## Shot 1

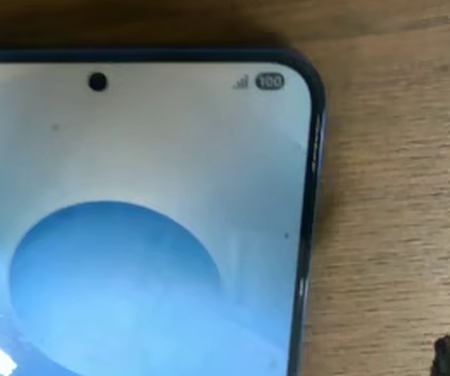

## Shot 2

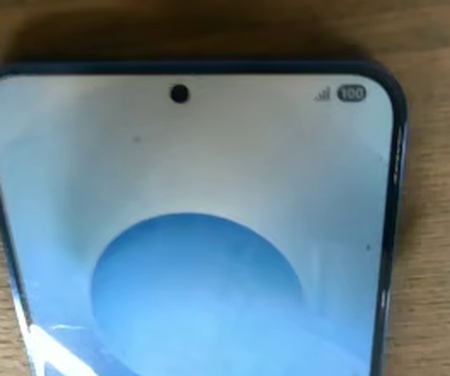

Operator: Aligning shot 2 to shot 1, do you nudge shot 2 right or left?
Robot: Left
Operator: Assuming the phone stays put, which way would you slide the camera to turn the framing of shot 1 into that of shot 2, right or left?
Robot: Left
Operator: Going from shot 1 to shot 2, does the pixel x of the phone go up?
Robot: Yes
